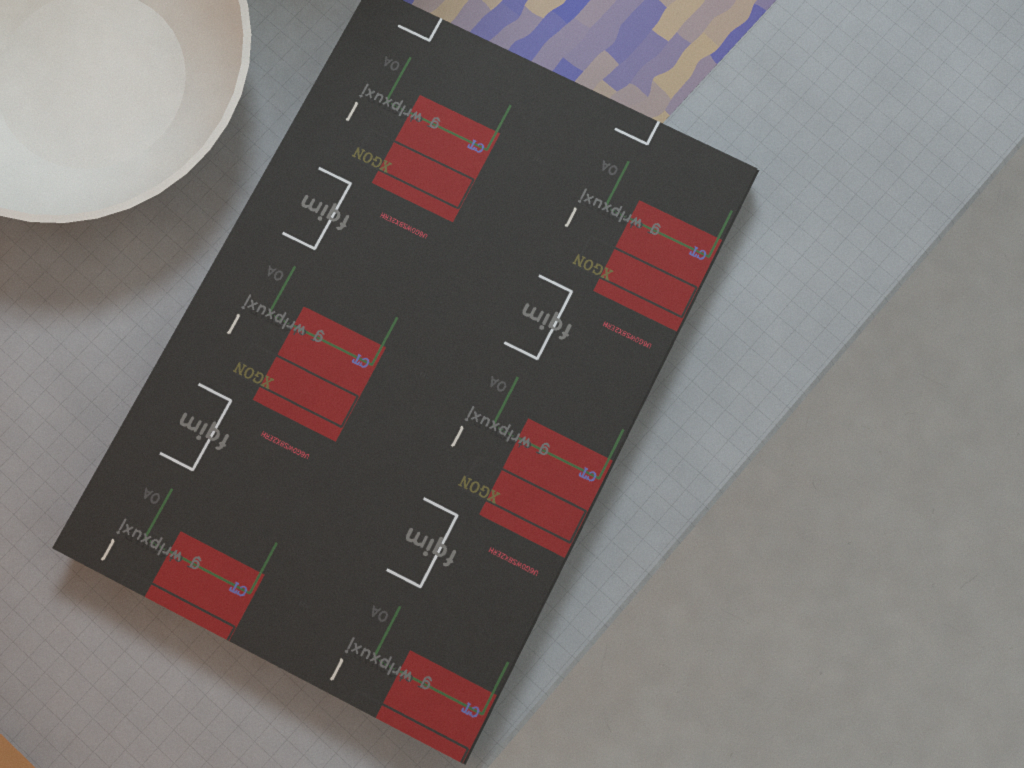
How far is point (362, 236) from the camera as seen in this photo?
1.698 ft

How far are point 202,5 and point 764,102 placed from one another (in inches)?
8.96

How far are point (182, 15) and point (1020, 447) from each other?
1136 mm

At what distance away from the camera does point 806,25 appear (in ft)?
1.813

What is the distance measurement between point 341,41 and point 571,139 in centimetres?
9.9

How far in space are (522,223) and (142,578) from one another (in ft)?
0.633

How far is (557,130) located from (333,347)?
0.396 feet

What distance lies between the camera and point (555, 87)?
0.528m

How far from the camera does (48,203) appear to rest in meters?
0.516

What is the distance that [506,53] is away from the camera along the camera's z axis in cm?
53.1

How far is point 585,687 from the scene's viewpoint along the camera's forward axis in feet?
4.561

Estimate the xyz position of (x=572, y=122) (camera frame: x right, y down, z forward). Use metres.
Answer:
(0.023, -0.101, 0.526)

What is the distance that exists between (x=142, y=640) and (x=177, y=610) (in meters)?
0.027

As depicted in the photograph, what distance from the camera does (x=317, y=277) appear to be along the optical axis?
51.5 centimetres

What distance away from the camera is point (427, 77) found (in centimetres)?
52.9

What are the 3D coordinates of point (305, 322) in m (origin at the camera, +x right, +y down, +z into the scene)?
(-0.078, -0.023, 0.511)

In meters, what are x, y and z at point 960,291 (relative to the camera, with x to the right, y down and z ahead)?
(0.485, -0.100, 1.466)

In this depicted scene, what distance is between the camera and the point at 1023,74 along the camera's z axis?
0.549 metres
